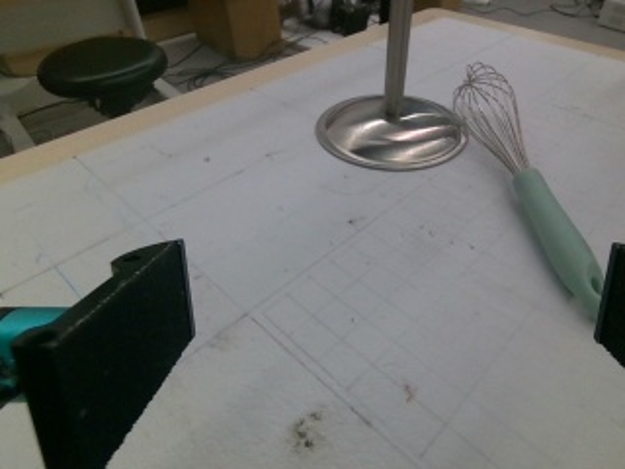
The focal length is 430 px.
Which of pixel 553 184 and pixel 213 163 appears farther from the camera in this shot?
pixel 213 163

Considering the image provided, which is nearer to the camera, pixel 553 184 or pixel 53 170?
pixel 553 184

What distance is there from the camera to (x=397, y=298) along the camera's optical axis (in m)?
0.26

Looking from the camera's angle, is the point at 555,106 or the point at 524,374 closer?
the point at 524,374

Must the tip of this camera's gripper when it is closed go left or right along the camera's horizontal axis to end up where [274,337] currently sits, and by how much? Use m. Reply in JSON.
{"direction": "left", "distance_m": 0.042}

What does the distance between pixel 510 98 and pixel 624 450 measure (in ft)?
1.25

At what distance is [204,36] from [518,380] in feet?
8.10

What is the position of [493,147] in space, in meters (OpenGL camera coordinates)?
(0.170, 0.082, -0.384)

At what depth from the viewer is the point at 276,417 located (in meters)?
0.21

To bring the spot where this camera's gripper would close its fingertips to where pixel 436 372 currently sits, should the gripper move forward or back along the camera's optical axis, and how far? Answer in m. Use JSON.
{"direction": "forward", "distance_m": 0.111}

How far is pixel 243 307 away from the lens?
10.40 inches

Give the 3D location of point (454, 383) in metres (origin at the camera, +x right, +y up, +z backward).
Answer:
(0.075, -0.079, -0.217)

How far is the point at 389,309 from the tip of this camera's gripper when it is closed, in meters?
0.15

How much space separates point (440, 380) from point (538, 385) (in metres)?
0.05

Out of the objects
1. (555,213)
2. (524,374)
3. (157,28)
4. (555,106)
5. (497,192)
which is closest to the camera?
(524,374)

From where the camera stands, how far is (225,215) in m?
0.33

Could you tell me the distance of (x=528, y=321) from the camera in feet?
0.79

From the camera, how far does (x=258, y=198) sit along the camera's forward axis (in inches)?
13.60

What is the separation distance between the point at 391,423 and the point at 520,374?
7.6 centimetres

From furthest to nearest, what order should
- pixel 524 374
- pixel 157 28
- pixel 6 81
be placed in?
pixel 157 28 > pixel 6 81 > pixel 524 374

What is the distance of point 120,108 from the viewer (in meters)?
1.16

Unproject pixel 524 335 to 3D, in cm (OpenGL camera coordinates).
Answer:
(12.3, -5.9, -23.5)

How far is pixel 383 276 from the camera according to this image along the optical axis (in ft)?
0.90

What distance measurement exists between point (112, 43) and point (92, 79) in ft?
0.72

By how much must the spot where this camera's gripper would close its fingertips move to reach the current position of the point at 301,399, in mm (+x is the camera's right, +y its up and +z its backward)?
(-25, -77, -106)

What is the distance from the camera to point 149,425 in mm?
215

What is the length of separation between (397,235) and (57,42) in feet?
6.53
